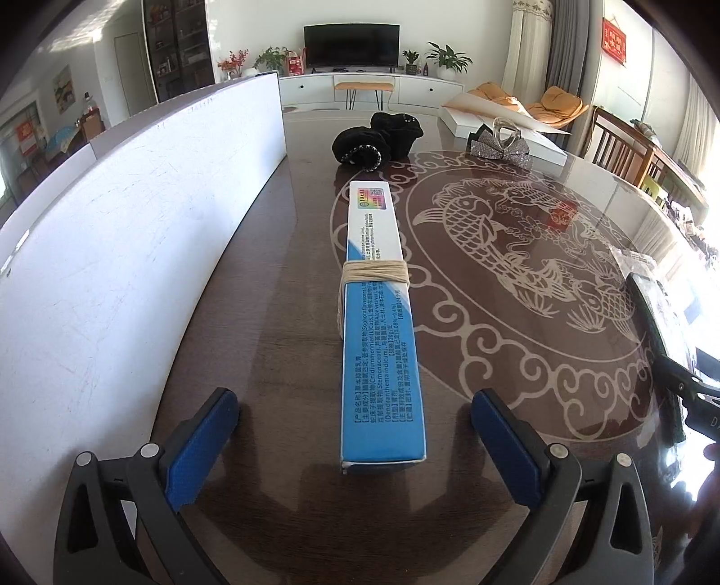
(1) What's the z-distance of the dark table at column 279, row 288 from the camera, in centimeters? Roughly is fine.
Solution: 15 centimeters
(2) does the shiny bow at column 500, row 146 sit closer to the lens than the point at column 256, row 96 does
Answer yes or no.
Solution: no
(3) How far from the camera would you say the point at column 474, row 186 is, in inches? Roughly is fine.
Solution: 9 inches
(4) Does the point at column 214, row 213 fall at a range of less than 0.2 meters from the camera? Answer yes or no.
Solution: yes
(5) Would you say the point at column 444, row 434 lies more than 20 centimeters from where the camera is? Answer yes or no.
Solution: no
